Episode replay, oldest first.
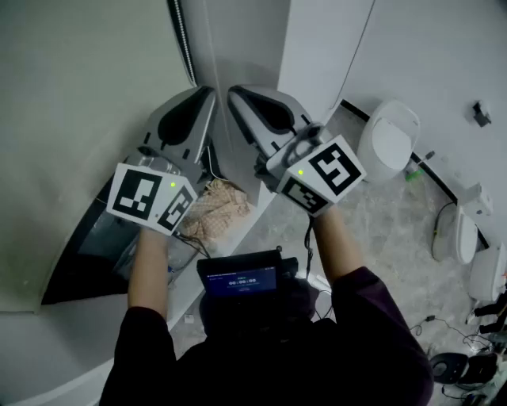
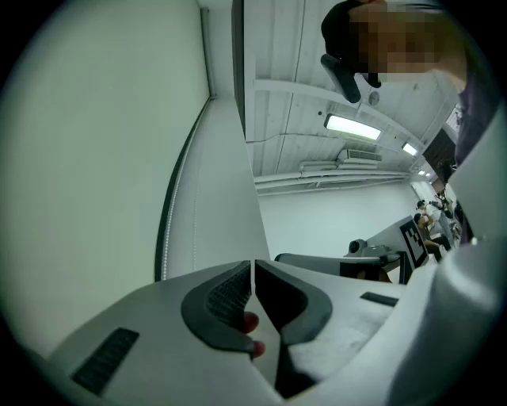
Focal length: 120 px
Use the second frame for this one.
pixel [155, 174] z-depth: 0.23 meters.
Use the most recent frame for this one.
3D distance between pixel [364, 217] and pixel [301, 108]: 2.65 meters.
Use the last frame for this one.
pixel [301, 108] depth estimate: 1.28 meters.
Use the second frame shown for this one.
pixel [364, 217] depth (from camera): 2.18 meters.
